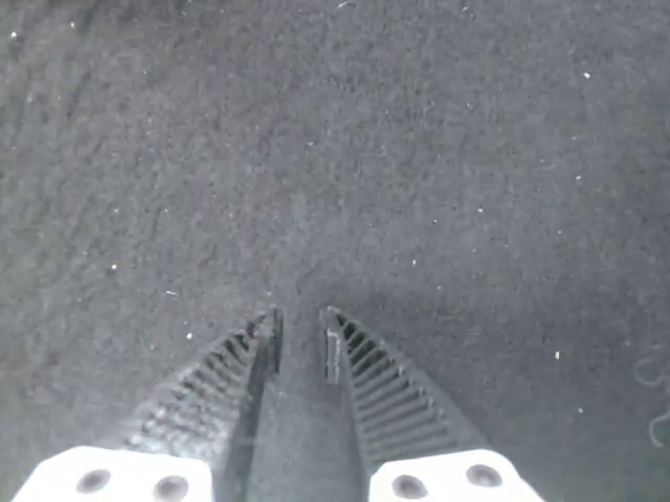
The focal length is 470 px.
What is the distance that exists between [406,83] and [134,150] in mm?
84

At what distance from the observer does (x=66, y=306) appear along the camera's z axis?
143 millimetres

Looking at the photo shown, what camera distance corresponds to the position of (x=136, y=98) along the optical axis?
15.4 cm

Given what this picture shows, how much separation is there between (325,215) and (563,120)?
78 millimetres

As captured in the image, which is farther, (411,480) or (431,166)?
(431,166)

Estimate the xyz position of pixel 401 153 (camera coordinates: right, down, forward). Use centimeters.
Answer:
(2.1, -2.7, 13.9)

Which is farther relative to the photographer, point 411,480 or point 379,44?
point 379,44

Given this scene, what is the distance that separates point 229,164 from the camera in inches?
5.57

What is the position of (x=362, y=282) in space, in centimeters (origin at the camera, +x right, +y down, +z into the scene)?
(1.0, 1.1, 13.9)

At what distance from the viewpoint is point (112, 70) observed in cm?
15.6

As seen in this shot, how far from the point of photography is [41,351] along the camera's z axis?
0.475 feet

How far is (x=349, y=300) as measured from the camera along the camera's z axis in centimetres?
13.9

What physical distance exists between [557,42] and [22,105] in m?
0.173

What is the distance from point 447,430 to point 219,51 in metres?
0.127

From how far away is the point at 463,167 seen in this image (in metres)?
0.138

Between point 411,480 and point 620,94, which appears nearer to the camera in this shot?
point 411,480

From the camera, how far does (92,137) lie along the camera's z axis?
15.6 centimetres

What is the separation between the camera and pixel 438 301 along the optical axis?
137 millimetres

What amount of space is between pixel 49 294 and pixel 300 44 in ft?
0.351

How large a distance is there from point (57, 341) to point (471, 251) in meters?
0.126

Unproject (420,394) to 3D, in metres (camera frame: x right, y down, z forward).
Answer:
(0.018, 0.029, 0.094)
